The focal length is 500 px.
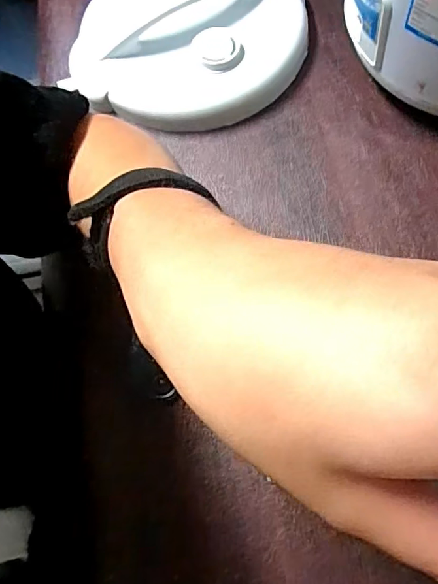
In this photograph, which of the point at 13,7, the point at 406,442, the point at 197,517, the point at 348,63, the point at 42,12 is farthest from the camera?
the point at 13,7

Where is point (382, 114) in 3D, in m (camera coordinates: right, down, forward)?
(0.139, -0.151, 0.388)

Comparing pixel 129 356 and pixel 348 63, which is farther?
pixel 348 63

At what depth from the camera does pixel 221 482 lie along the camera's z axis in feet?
1.107

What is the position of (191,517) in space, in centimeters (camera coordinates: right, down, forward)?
(-1.2, 13.1, 33.6)

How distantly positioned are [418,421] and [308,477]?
3.5 cm

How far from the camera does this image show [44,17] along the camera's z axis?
0.476 meters

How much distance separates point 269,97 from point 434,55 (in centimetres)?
14.0

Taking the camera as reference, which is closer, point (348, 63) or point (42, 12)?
point (348, 63)

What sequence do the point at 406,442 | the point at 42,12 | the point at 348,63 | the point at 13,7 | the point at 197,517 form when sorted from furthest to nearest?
the point at 13,7 → the point at 42,12 → the point at 348,63 → the point at 197,517 → the point at 406,442

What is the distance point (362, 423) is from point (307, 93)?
1.188ft

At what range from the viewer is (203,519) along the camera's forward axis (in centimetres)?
33.4

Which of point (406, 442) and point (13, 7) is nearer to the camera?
point (406, 442)

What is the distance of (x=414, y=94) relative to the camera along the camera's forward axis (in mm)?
347

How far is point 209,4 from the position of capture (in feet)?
1.379

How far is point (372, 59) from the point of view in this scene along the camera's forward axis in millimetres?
347

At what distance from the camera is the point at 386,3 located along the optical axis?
0.960 feet

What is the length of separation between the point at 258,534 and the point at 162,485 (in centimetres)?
6.6

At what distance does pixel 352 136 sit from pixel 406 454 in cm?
33.0

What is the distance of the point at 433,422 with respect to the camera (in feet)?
0.347

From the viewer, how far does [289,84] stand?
1.343 ft

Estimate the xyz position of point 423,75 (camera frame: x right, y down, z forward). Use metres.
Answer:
(0.148, -0.157, 0.324)

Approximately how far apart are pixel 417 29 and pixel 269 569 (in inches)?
13.54
